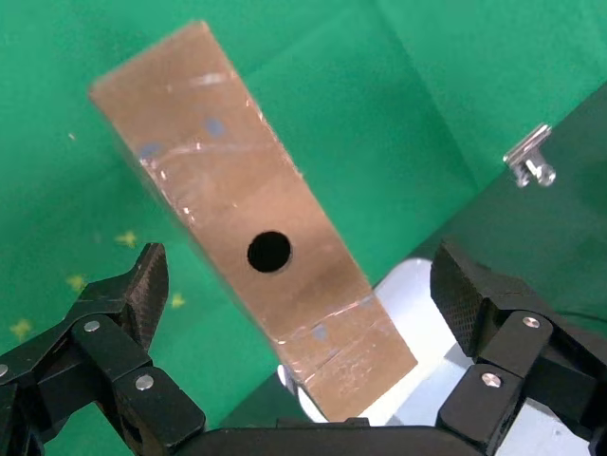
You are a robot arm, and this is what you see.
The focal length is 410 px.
The range from the camera to the little metal clip at pixel (529,161) is 53.4 cm.
The estimated depth of the box at pixel (248,229) from the camera is 16.1 cm.
Of point (419,197) and point (514,342), the lower depth value goes to point (514,342).
The distance between the lens and point (110,289) is 12.1 cm.
Given point (317,126) and point (211,180), the farther one from the lens is point (317,126).
